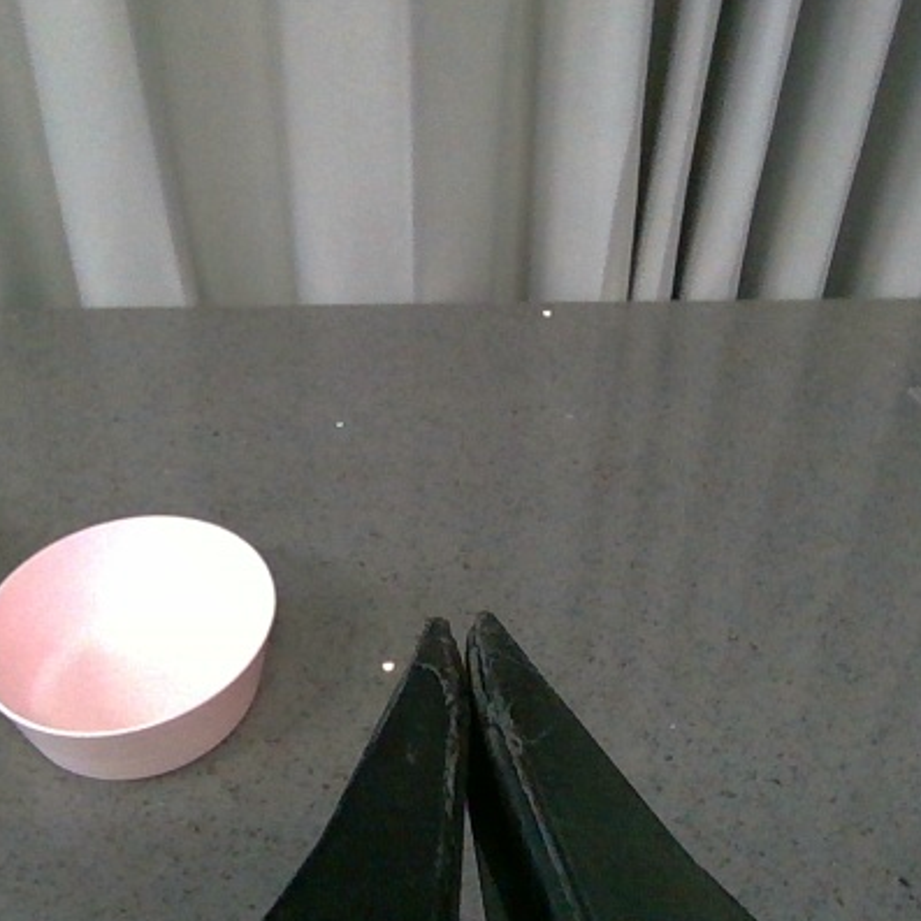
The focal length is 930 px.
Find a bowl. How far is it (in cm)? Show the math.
Location: (117, 648)
Opposite edges: (31, 741), (236, 536)
Apparent span = √((236 - 31)² + (741 - 536)²) = 290 px
True span ≈ 12.0 cm
Distance = focal length × true span / apparent span = 930 × 12.0 / 290 = 38.5 cm
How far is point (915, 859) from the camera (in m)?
0.325
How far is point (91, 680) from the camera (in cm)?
39.8
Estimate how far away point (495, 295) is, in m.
0.735
